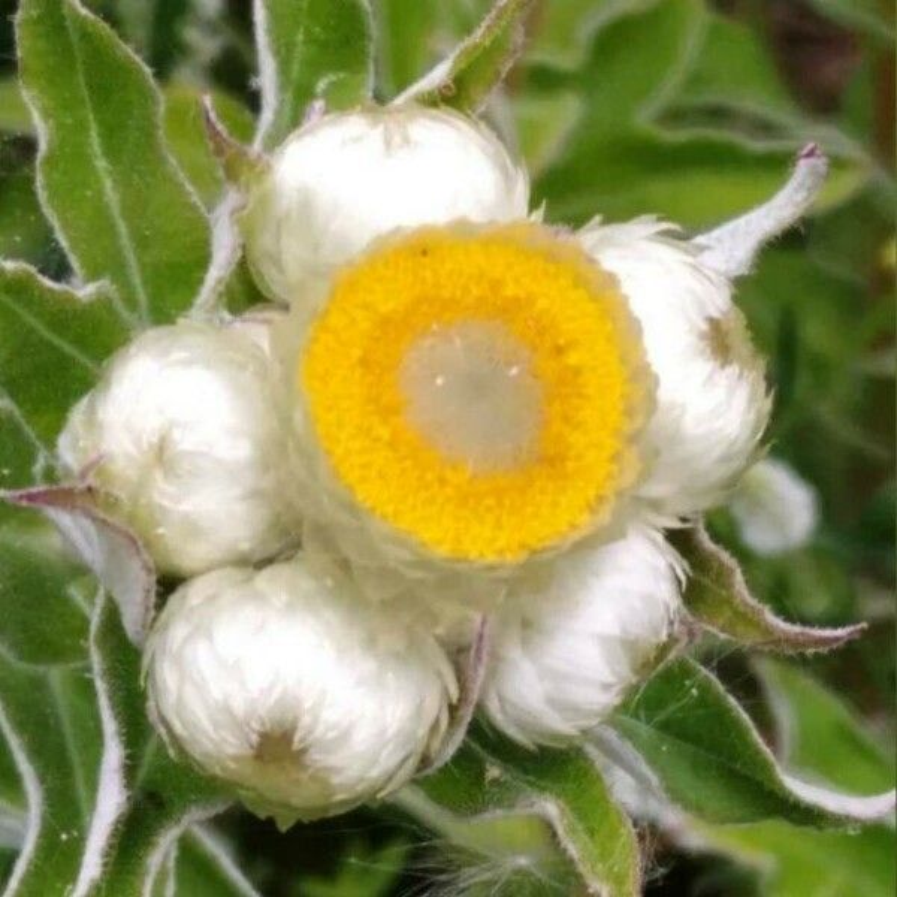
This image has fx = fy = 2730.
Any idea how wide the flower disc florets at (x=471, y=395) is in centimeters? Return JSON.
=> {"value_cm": 1.5}
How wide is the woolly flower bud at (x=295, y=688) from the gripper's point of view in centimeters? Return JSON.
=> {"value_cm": 1.3}
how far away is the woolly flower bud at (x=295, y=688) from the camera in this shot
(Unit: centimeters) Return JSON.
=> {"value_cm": 11.4}
